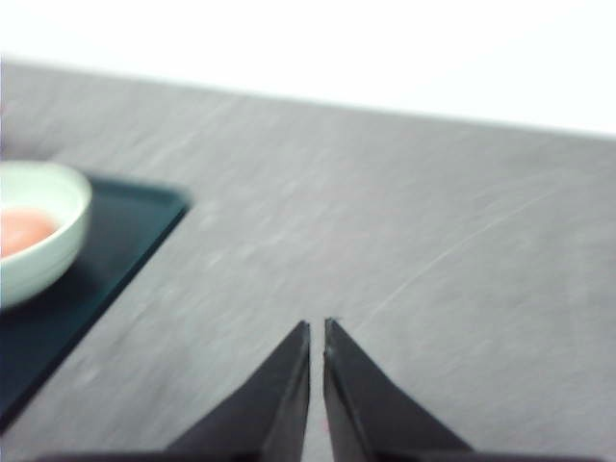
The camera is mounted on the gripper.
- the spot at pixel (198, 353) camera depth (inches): 11.3
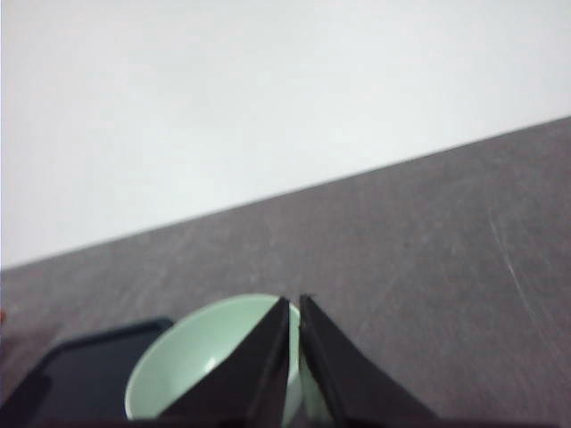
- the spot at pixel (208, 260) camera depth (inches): 22.8
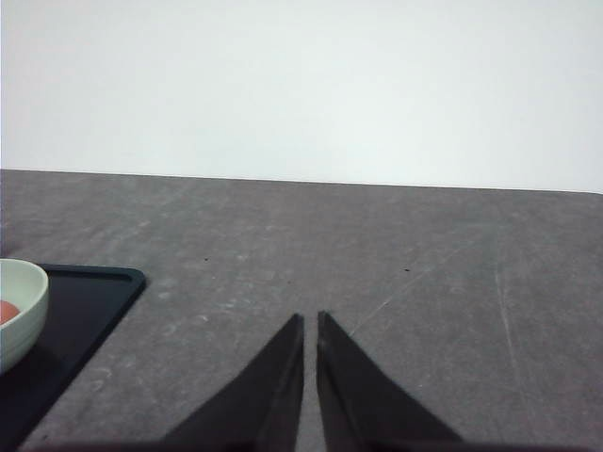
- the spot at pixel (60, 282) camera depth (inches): 16.8
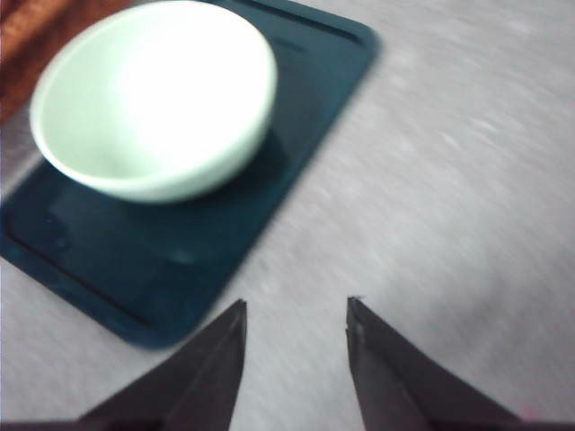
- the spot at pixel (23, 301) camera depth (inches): 9.5
